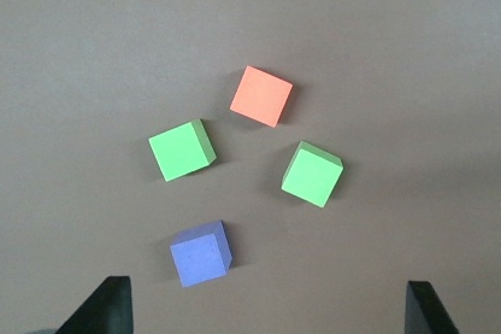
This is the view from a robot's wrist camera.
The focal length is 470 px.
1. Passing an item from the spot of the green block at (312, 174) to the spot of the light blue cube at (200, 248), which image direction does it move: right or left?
Left.
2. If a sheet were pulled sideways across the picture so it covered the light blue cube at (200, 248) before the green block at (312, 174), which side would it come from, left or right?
Left.
